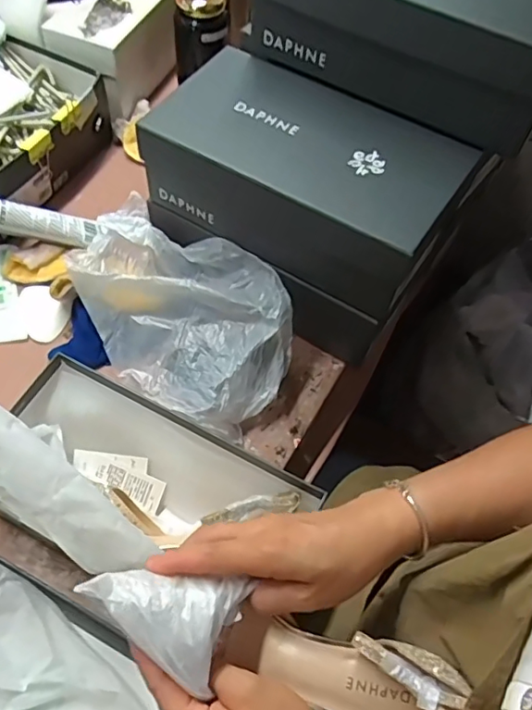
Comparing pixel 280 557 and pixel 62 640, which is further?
pixel 62 640

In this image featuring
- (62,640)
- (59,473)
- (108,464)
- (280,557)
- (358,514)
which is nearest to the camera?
(280,557)

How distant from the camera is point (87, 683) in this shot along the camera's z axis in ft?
1.423

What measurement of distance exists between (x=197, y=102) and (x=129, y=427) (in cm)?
33.1

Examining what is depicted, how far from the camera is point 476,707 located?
264 millimetres

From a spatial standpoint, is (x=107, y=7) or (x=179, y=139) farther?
(x=107, y=7)

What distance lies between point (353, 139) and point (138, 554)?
0.425m

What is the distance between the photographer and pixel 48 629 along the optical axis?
462 mm

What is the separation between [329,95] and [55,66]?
0.417 m

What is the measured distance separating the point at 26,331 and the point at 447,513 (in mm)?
509

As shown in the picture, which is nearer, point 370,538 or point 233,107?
point 370,538

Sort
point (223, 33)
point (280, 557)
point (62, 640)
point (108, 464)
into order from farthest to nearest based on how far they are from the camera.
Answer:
1. point (223, 33)
2. point (108, 464)
3. point (62, 640)
4. point (280, 557)

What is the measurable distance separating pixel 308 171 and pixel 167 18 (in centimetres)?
41.9

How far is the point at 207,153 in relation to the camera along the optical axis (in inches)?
21.41

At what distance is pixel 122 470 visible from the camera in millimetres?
547

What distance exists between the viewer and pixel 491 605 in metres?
0.314

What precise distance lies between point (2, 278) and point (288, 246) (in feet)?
1.202

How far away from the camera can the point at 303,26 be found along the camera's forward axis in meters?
0.568

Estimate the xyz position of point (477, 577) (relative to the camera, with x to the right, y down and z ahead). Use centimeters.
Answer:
(12.4, 13.2, 32.3)

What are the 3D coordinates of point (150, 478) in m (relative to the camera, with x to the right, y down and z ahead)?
(-0.118, 0.126, 0.544)

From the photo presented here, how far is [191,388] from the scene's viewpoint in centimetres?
57.6

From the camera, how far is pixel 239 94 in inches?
23.04

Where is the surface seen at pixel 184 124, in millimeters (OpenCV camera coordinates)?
(-81, -219, 560)
